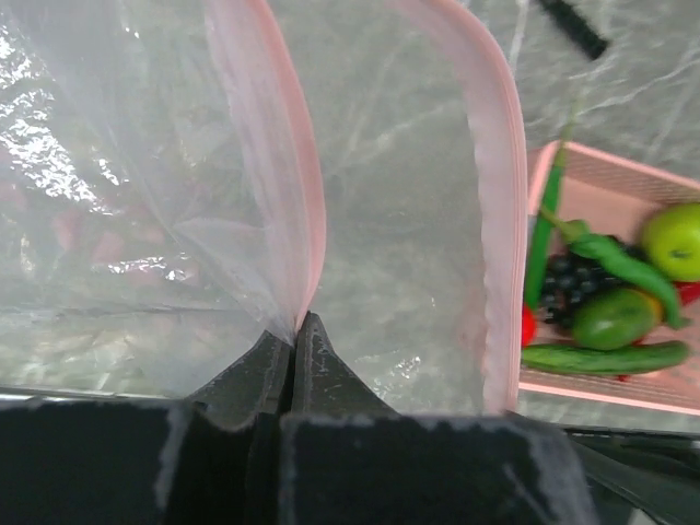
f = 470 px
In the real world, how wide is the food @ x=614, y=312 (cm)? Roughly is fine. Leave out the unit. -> 5
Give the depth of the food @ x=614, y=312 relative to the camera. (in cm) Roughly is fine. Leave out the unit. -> 42
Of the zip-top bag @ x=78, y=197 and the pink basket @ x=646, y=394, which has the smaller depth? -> zip-top bag
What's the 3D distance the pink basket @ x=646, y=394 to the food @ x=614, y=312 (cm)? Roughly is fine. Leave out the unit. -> 11
